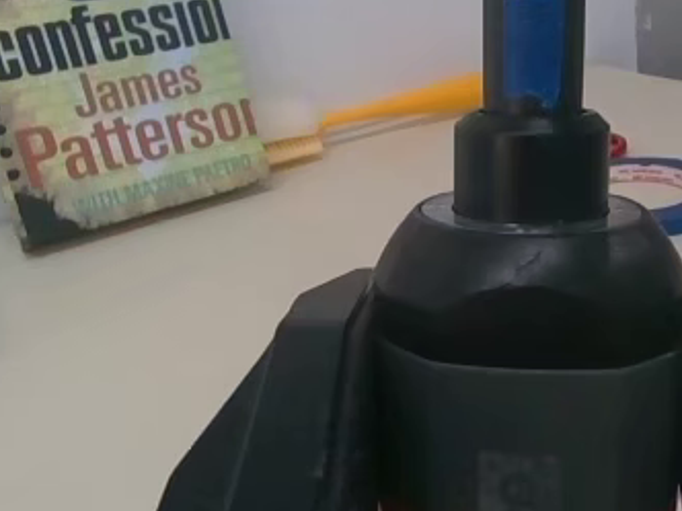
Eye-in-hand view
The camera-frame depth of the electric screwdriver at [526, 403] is 7 centimetres.
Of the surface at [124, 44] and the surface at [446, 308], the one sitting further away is the surface at [124, 44].
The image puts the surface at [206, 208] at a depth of 54 centimetres.
